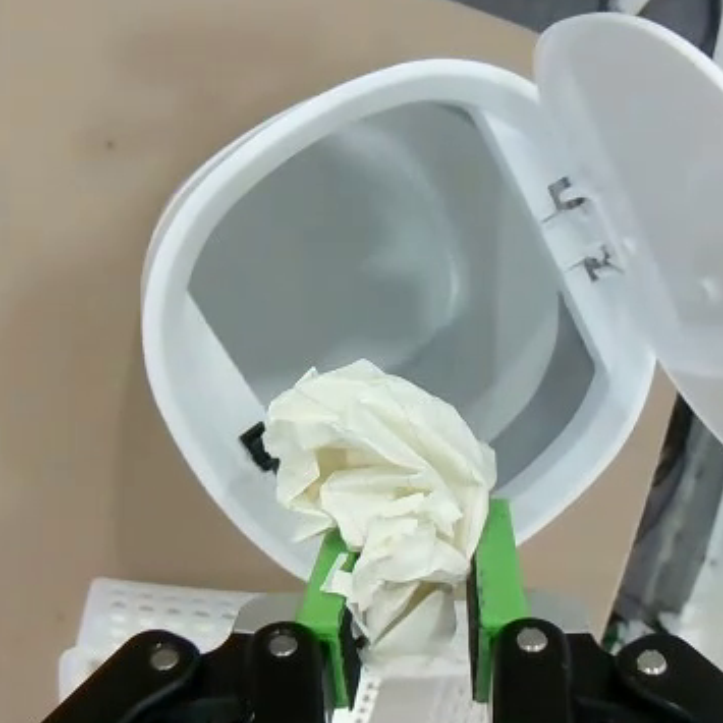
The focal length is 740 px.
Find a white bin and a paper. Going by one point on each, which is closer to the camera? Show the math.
White bin: at (467, 227), depth ≈ 28.9 cm
Paper: at (381, 465), depth ≈ 12.5 cm
Depths: 12.5 < 28.9
Closer: paper
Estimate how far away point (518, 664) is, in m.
0.09
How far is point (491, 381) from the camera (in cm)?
28.0
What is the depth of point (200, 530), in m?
0.31
